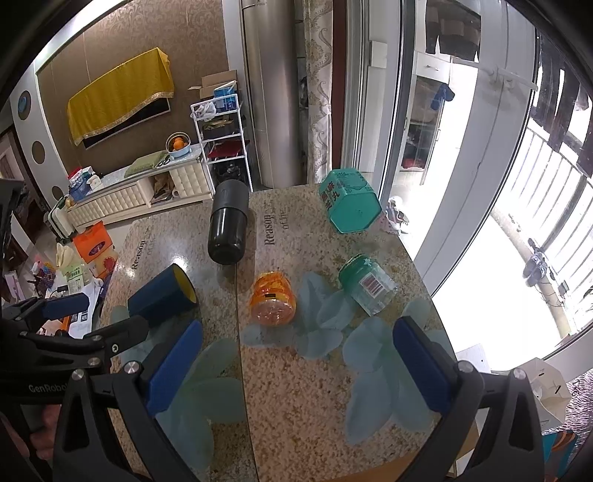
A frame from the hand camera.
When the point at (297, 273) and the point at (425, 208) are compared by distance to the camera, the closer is the point at (297, 273).
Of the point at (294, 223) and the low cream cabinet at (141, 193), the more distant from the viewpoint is the low cream cabinet at (141, 193).
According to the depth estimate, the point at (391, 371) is 0.277 m from the camera.
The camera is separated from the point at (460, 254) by 0.600 m.
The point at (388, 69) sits 0.688 m from the camera.
